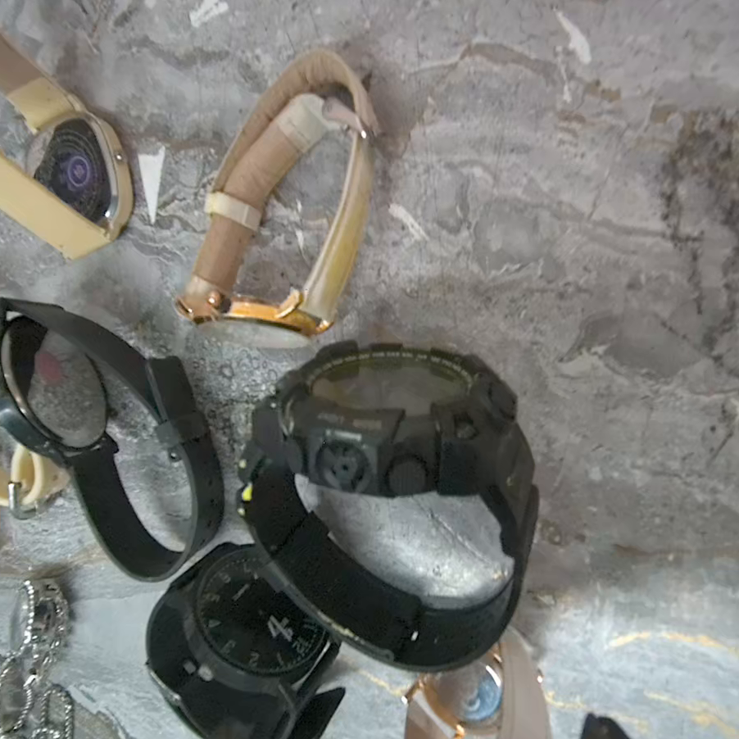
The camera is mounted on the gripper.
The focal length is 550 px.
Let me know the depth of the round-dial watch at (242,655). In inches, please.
About 5.7 in.
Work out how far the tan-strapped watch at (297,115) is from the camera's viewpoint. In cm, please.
About 14.3 cm from the camera.
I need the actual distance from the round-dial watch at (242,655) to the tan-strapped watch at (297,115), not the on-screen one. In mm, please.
~133 mm
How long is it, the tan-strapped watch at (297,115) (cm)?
I'd guess 6.7 cm.
